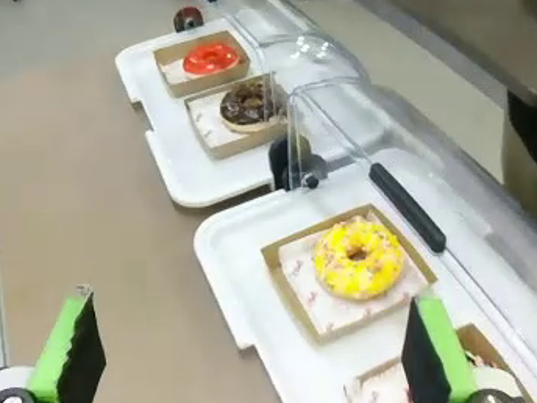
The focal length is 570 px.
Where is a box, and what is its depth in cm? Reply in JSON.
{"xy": [425, 278], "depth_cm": 55.0}
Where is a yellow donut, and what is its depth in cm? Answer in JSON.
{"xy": [358, 258], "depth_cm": 59.0}
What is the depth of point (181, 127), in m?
0.837
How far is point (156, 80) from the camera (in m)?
0.949
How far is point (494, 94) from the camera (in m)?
2.122
